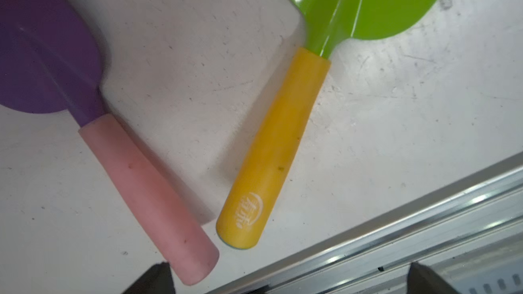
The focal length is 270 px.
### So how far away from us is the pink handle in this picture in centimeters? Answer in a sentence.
From where the picture was taken, the pink handle is about 14.7 cm away.

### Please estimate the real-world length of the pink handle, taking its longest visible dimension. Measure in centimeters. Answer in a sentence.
The true length of the pink handle, not its pixel size, is 9.9 cm.

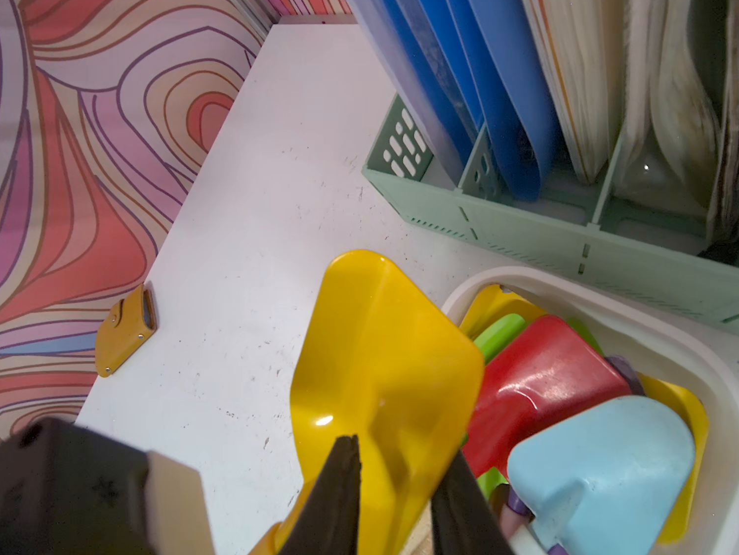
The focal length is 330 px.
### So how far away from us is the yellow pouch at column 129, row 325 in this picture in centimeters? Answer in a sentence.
From where the picture was taken, the yellow pouch at column 129, row 325 is about 45.5 cm away.

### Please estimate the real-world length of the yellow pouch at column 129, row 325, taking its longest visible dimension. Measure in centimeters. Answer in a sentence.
The true length of the yellow pouch at column 129, row 325, not its pixel size, is 10.9 cm.

